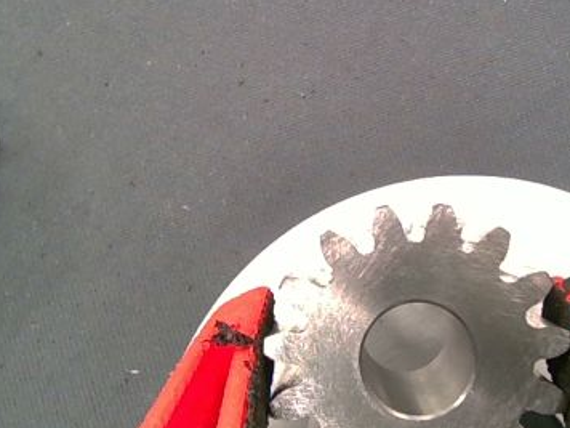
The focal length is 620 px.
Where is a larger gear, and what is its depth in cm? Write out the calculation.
Location: (377, 366)
Endpoints: (271, 343), (537, 374)
Apparent size = √((537 − 271)² + (374 − 343)²) = 268 px
Real size ≈ 3.5 cm
Depth = focal length × real size ÷ apparent size = 620 × 3.5 ÷ 268 = 8.1 cm
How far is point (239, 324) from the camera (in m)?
0.080
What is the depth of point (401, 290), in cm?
8.2
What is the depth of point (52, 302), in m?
0.142
